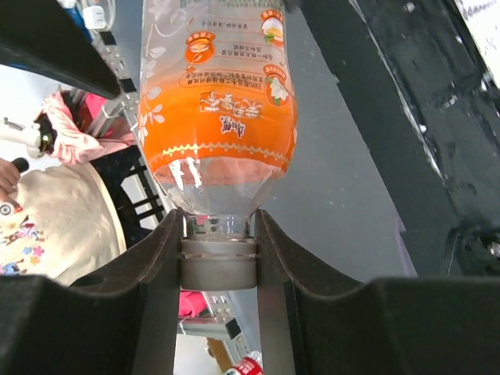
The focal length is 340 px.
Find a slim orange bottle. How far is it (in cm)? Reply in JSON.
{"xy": [217, 133], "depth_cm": 11.7}
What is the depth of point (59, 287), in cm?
3.3
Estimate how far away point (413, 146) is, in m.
0.336
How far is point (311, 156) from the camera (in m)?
0.425
